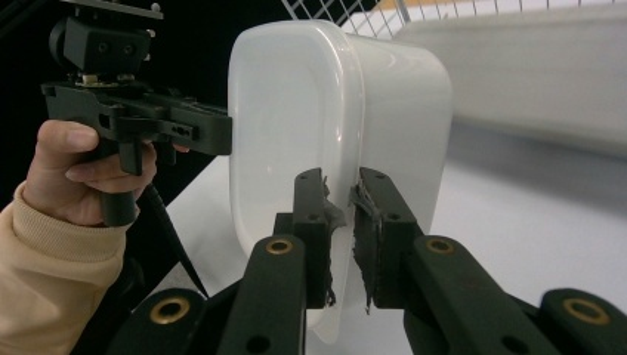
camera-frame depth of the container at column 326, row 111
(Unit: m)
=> 0.110
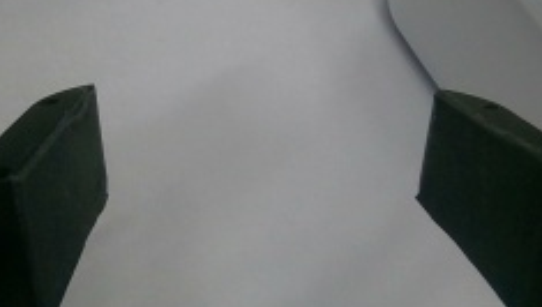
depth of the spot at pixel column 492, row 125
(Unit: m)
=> 0.090
